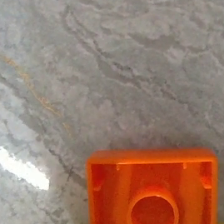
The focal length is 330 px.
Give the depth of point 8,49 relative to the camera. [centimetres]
It's roughly 9.2 centimetres from the lens.

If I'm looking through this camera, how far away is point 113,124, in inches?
That's 3.6 inches.

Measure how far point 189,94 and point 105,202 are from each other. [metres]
Best guess: 0.037 metres.

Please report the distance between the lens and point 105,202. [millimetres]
It's 85 millimetres away.

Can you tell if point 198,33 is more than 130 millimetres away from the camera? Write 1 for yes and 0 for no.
0

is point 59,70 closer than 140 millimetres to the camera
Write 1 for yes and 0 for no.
1

